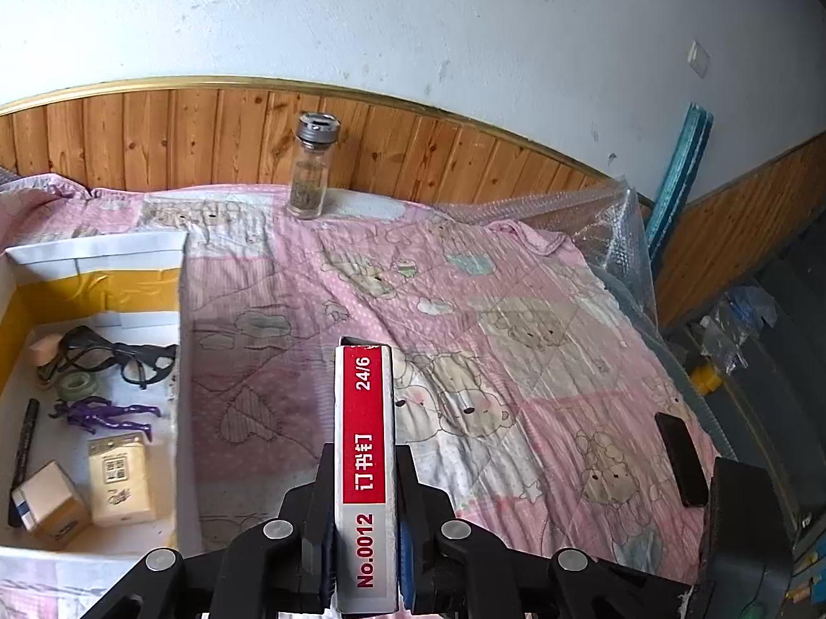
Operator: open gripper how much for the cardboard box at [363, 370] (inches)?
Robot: 0.5 inches.
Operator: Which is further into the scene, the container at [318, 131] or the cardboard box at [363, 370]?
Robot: The container.
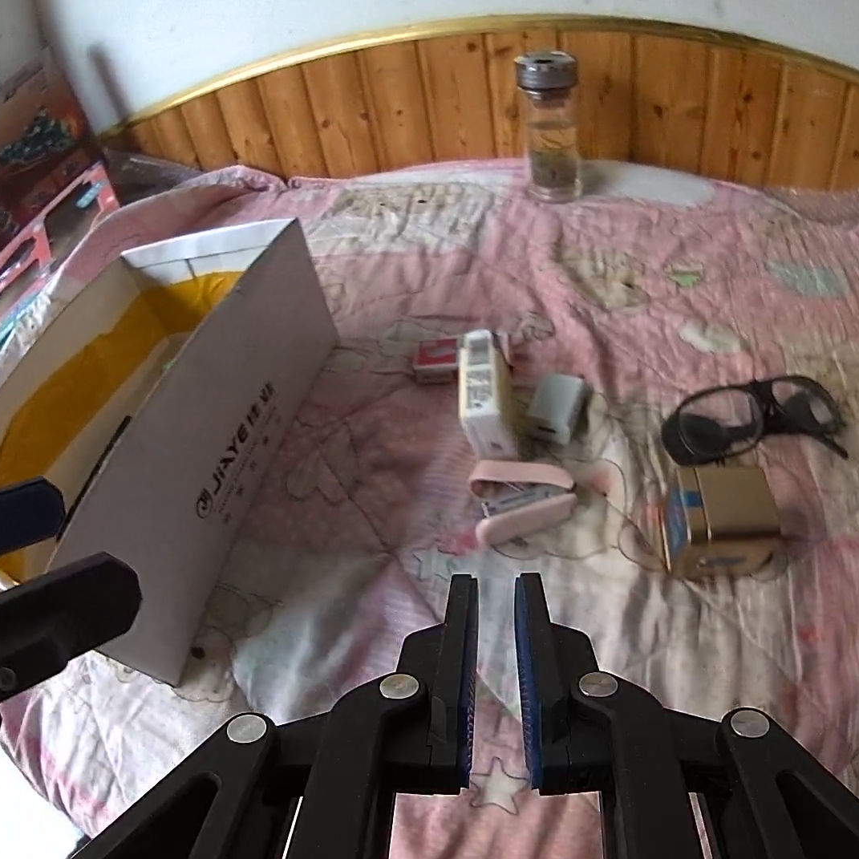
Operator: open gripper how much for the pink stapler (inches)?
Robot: 2.0 inches.
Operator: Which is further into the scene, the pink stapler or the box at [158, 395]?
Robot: The pink stapler.
